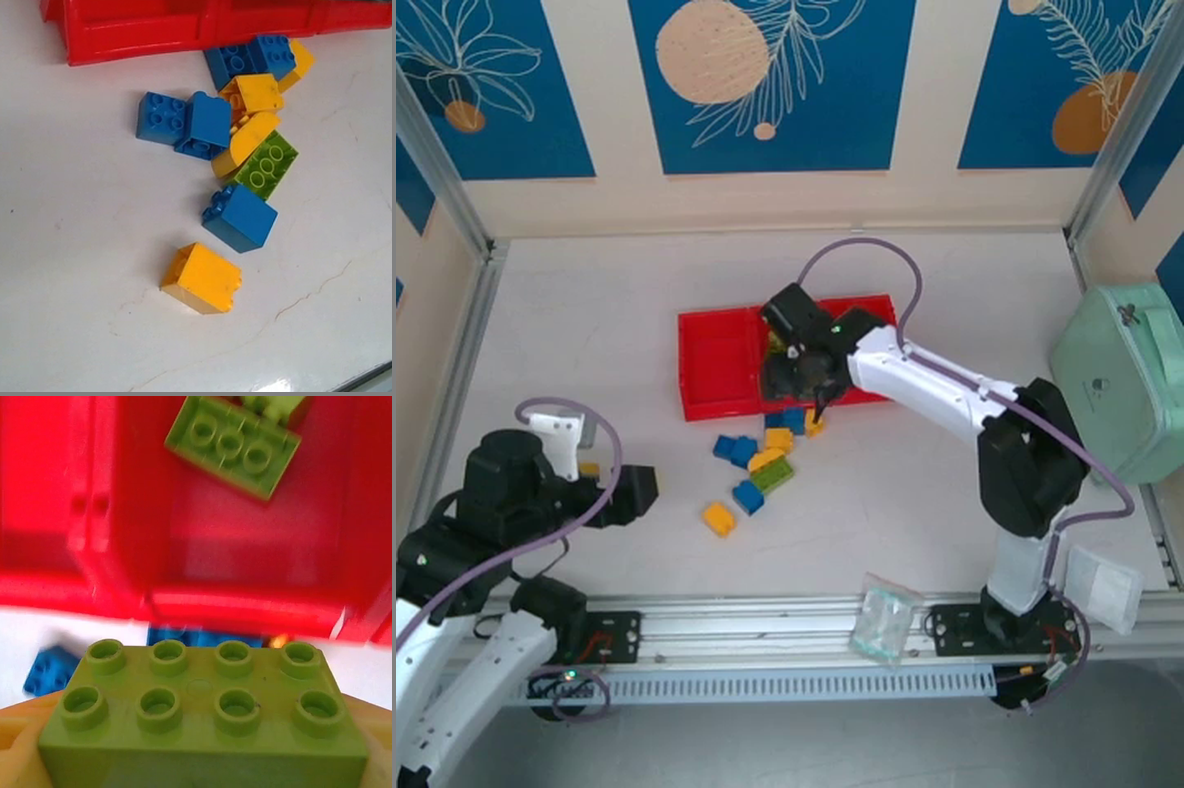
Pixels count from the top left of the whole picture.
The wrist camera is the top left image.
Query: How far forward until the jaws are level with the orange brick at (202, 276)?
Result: approximately 15.3 cm
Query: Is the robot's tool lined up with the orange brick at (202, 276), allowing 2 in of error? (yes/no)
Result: no
